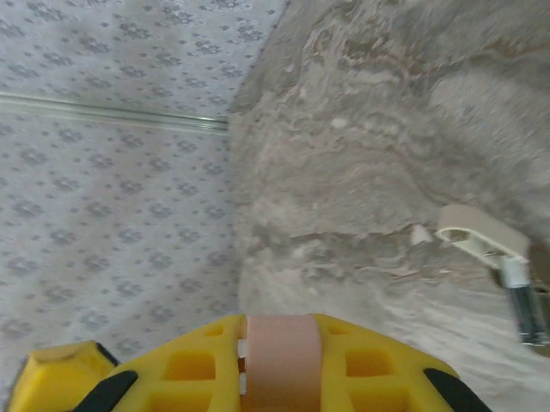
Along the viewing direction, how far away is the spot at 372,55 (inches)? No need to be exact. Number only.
14

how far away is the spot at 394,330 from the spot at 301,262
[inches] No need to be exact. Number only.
7

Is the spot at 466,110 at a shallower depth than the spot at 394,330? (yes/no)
Yes

